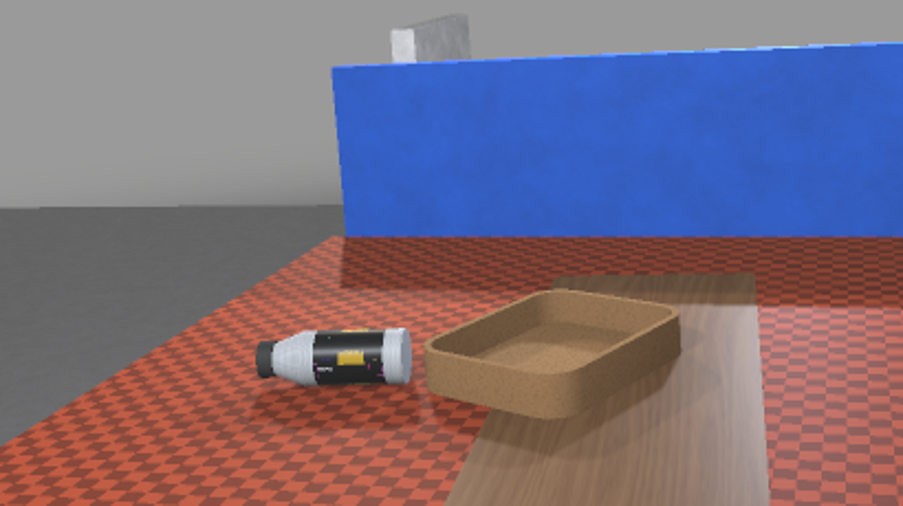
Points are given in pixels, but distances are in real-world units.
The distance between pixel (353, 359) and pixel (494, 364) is 12 cm.
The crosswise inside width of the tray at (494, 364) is 14 cm.
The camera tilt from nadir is 76 deg.
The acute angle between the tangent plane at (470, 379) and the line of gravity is 0 deg.
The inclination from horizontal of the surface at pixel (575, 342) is 0 deg.
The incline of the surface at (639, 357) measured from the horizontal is 90 deg.
